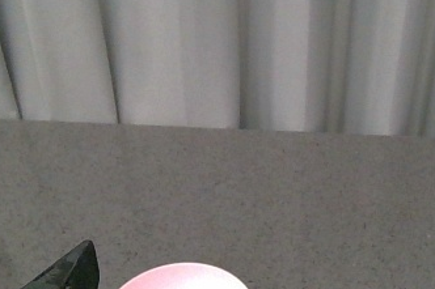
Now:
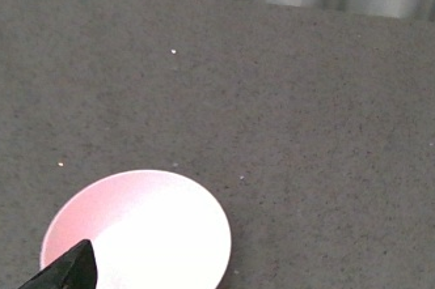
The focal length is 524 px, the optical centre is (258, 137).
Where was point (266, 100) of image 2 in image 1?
[280, 207]
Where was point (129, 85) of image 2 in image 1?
[160, 202]
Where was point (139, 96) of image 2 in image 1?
[169, 210]
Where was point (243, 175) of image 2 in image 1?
[264, 271]
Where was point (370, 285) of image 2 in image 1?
out of view
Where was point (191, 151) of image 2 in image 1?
[218, 253]
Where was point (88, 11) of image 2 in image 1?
[122, 145]
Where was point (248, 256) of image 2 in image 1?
out of view
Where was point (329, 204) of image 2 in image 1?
out of view
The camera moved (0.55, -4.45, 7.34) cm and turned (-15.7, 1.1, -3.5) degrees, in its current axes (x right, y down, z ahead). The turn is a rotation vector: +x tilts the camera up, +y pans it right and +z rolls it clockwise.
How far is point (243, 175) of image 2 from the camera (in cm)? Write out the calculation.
Match in image 1: (264, 271)
Lens distortion: small
Corrected for the turn = (264, 271) rotated by (15.7, -1.1, 3.5) degrees = (250, 124)
Shift in y = 124 - 175 = -51 px
Pixels from centre = 124 - 137 = -13 px
Depth = (focal length · move down - pixels from centre · move ahead) / shift = (524 · (-4.45) - (-13) · 7.34) / (-51) = (-2331.8 - (-95.42)) / (-51) = -2236.38 / (-51) = 43.9 cm
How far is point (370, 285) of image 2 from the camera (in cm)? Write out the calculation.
Match in image 1: out of view, so can't triangulate
Depth ≈ 37.9 cm
